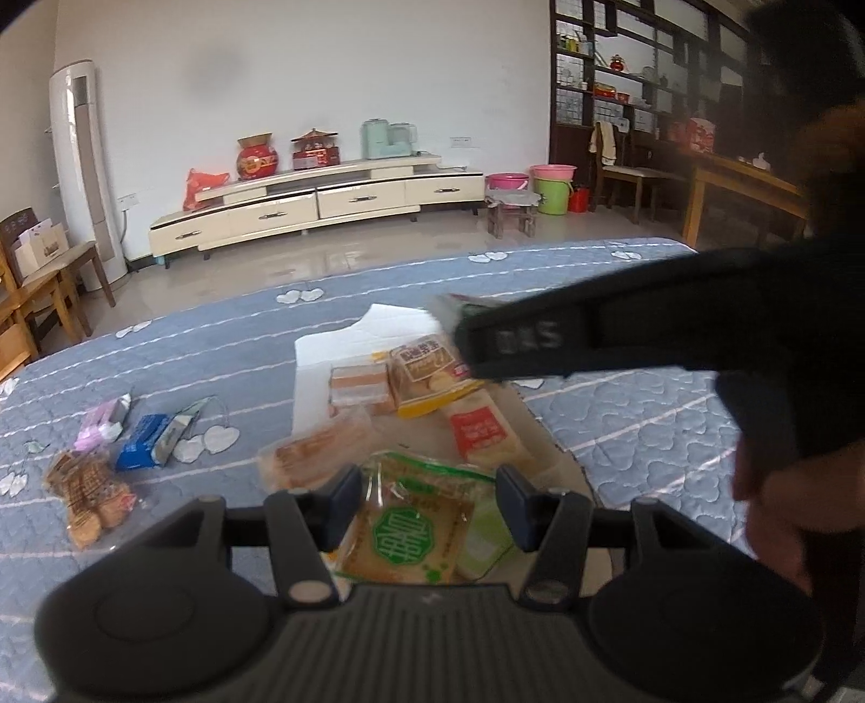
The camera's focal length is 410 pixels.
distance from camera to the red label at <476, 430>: 24.5 centimetres
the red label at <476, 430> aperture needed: 2.8 centimetres
